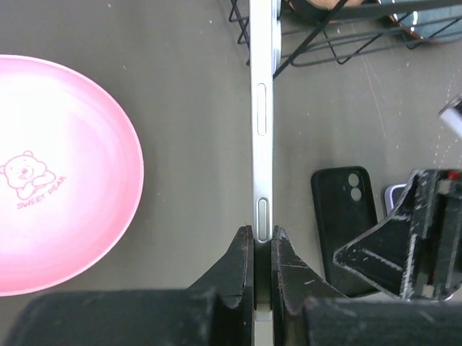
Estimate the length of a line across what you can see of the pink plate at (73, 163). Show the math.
Real span: about 18.0 cm
Edge pixels: (71, 70), (71, 276)
Apparent span = 276 - 70 = 206 px
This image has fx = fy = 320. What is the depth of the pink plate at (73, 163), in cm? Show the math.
Distance from the camera = focal length * real span / apparent span = 320 * 18.0 / 206 = 28.0 cm
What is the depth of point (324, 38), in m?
0.402
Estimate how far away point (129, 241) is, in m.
0.301
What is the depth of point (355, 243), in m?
0.280
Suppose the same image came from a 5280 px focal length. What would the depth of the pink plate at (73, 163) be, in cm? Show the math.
Distance from the camera = focal length * real span / apparent span = 5280 * 18.0 / 206 = 461.4 cm
